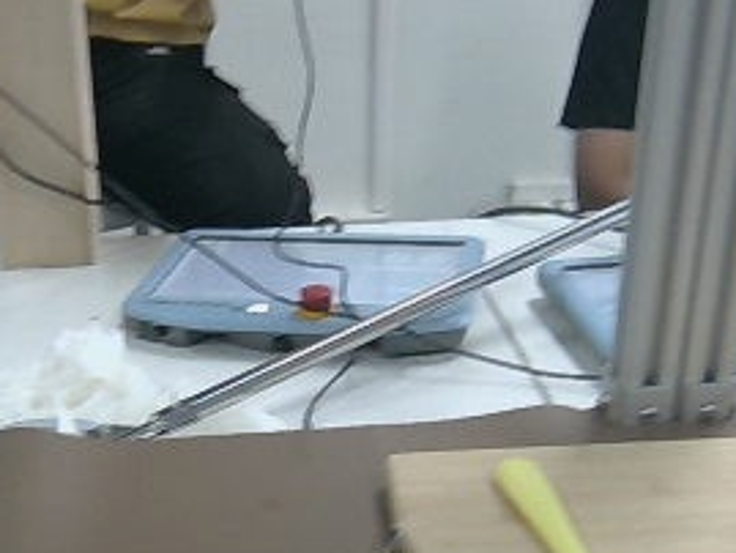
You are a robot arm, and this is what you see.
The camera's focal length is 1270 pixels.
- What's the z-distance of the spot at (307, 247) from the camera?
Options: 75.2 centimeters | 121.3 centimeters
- 121.3 centimeters
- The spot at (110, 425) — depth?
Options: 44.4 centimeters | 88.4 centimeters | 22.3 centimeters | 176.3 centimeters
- 88.4 centimeters
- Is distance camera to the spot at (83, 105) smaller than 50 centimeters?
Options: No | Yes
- No
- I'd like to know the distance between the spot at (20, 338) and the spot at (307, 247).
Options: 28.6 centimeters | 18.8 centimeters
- 28.6 centimeters
